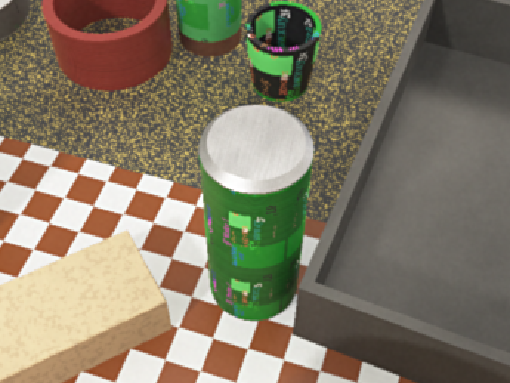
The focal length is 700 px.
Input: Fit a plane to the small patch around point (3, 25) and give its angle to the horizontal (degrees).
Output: 90
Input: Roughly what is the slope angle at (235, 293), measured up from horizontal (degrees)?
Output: 90
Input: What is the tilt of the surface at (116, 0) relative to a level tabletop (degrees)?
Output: 90
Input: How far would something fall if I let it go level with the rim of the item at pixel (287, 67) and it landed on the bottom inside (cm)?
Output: 4.9
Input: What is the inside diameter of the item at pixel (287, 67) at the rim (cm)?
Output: 4.6
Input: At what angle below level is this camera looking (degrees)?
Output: 53
